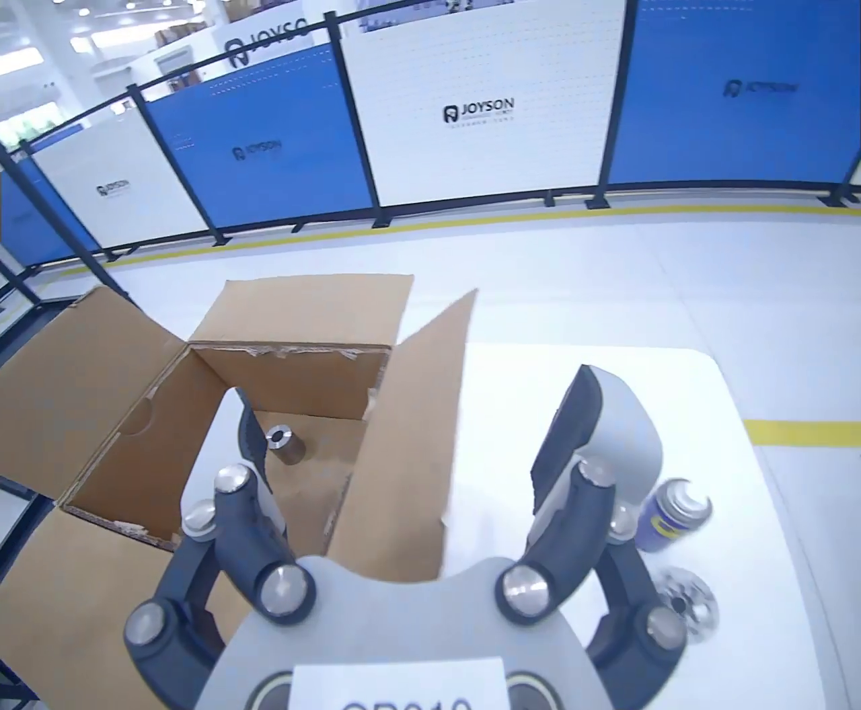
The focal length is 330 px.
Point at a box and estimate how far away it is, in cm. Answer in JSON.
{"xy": [101, 375], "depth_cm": 35.2}
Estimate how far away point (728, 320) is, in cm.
128.7
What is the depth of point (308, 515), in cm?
40.4
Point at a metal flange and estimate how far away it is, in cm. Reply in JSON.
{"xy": [686, 599], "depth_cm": 25.2}
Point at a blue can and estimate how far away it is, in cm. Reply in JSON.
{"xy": [666, 519], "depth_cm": 27.4}
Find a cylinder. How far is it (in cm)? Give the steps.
Pixel: (287, 444)
Edge pixels: (270, 429), (300, 460)
Span in pixels = sqrt((300 - 270)^2 + (460 - 429)^2) = 43 px
Real span: about 6.0 cm
Distance = focal length * real span / span in pixels = 330 * 6.0 / 43 = 46.0 cm
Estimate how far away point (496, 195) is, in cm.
219.0
